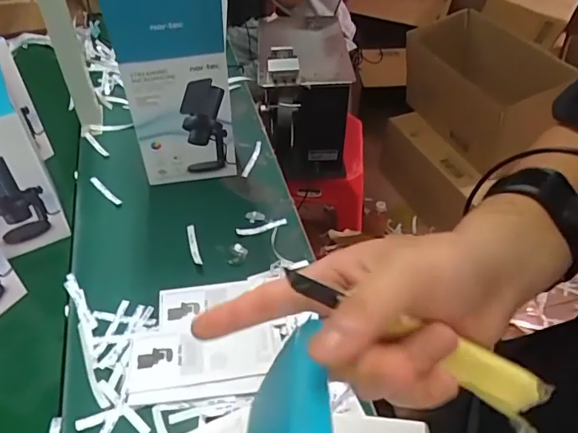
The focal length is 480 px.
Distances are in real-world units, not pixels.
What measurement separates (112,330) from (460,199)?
1.48 metres

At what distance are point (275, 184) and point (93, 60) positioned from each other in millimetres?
602

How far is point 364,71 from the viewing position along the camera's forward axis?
1.85 meters

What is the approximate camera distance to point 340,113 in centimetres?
108.5

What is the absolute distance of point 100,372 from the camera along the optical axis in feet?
1.90

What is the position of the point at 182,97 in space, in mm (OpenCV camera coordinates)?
(-157, -176, 690)

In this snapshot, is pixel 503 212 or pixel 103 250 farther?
pixel 103 250

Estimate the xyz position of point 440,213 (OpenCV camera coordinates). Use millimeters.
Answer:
(558, -15, 1800)

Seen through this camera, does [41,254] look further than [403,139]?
No

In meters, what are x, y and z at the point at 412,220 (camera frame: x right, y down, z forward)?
(0.457, 0.013, 1.796)

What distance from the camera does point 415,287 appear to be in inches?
8.42

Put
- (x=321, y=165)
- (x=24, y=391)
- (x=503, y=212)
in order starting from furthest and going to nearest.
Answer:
1. (x=321, y=165)
2. (x=24, y=391)
3. (x=503, y=212)

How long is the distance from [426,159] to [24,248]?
1.38 m

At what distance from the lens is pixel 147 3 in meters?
0.56

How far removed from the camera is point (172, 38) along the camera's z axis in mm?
618

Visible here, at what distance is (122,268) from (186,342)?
16.2 cm

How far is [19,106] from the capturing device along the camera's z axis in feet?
2.50

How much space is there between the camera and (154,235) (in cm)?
73.2

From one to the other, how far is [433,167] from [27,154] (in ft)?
4.66

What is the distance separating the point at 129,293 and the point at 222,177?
0.26m

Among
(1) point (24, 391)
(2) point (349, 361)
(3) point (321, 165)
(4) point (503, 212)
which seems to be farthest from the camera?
(3) point (321, 165)

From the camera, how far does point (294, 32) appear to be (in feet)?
4.39

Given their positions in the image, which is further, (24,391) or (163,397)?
(24,391)
